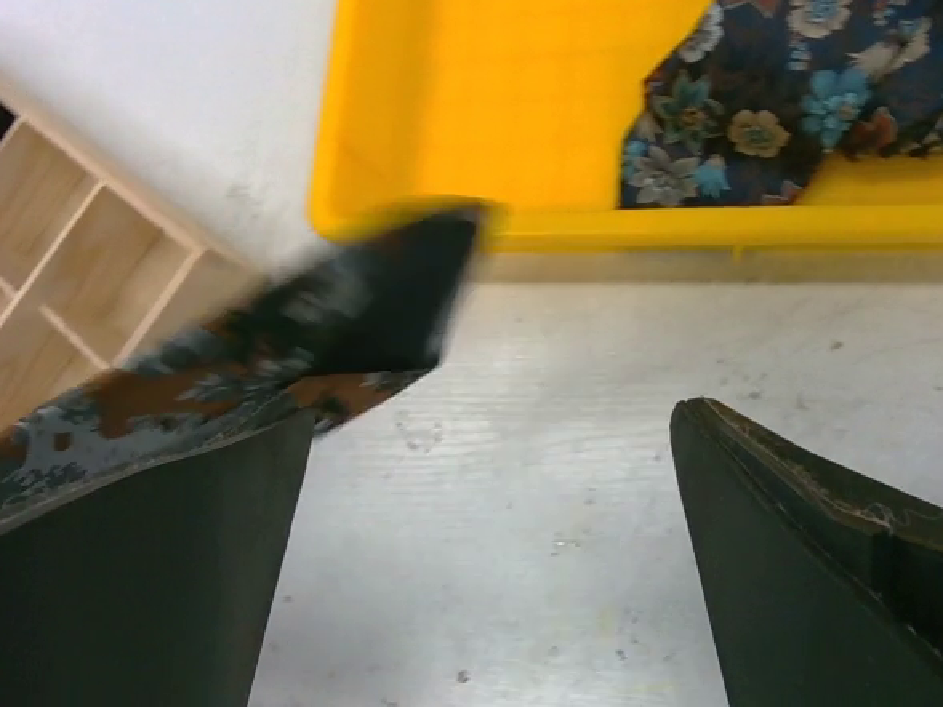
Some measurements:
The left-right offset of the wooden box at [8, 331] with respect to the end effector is 25 cm left.
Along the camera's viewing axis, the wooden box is 36 cm out.
